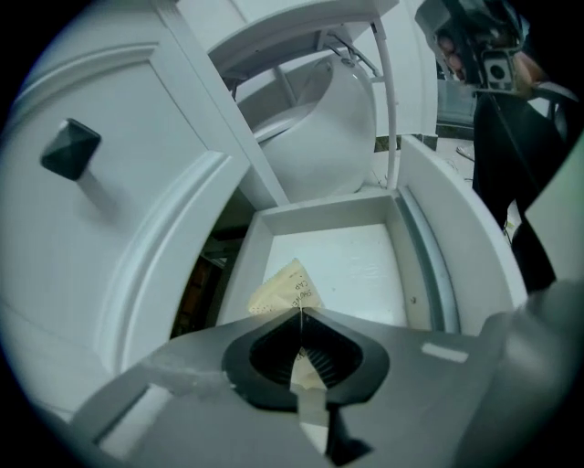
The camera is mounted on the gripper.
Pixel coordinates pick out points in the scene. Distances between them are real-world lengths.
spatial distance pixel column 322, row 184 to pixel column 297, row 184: 106 mm.
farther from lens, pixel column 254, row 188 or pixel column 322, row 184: Pixel column 322, row 184.
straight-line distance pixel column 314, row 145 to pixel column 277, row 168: 163 mm.
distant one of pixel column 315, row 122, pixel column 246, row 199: Pixel column 315, row 122.
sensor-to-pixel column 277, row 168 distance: 508 mm.
